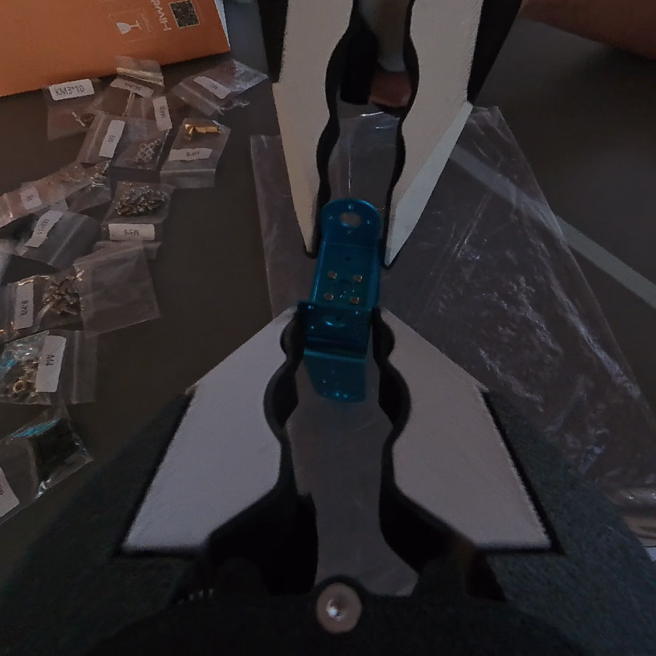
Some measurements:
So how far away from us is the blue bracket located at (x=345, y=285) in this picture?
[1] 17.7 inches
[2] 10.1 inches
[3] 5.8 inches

3

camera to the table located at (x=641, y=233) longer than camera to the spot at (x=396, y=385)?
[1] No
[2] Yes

2

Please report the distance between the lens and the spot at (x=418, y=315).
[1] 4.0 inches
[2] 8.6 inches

2

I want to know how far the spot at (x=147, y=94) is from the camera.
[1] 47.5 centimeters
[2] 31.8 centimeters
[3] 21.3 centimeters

2

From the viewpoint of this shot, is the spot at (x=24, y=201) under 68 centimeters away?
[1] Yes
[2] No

1

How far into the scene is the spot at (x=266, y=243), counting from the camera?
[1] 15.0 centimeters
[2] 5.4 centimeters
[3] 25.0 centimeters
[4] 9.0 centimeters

3

